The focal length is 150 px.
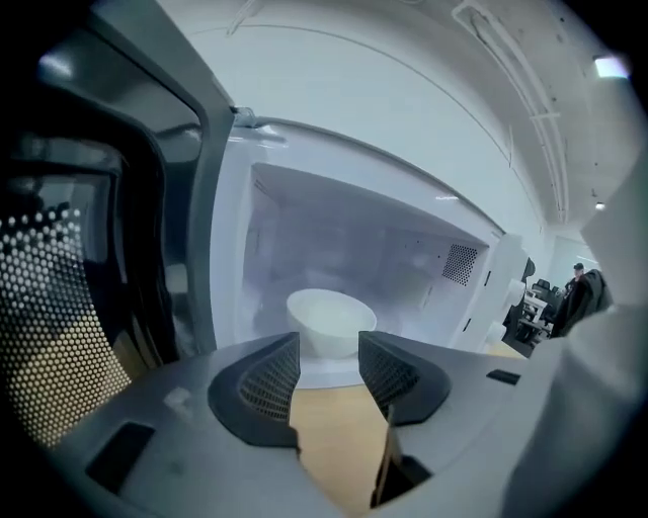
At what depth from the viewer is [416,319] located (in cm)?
23.7

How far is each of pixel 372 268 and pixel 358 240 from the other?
0.086m

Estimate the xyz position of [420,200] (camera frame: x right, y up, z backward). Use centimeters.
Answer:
(8.2, 5.0, -11.6)

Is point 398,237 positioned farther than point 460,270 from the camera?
Yes

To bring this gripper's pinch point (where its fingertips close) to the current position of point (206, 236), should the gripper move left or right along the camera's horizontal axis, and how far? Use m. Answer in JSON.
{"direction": "left", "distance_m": 0.067}

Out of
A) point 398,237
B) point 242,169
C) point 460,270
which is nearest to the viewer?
point 242,169

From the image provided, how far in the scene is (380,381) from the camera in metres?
0.068

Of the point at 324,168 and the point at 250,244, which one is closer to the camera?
the point at 324,168

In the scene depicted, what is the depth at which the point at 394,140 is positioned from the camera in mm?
97

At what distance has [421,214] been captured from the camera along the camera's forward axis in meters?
0.131

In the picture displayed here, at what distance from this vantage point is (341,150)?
0.308 ft

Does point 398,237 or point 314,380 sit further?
point 398,237

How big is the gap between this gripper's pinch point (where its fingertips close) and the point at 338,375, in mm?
68

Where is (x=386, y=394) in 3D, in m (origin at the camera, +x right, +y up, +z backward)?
(0.031, -0.071, -0.061)

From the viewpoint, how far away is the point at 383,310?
0.879 ft

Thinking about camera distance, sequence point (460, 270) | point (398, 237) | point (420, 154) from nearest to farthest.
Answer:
point (420, 154), point (460, 270), point (398, 237)

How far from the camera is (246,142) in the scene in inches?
3.06

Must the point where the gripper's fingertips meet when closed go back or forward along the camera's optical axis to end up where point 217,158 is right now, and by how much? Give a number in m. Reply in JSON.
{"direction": "back", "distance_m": 0.055}

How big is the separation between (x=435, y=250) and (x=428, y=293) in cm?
7.7

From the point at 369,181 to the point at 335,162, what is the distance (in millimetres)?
28

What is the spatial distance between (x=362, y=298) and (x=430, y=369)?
260mm

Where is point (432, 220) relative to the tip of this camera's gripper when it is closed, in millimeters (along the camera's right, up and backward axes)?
(104, 93, -30)

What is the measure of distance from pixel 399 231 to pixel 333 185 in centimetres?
28.8

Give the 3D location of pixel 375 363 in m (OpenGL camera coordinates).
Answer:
(0.028, -0.060, -0.074)

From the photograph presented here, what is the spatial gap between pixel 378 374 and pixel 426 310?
213 mm

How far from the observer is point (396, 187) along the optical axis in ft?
0.356

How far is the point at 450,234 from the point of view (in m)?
0.183
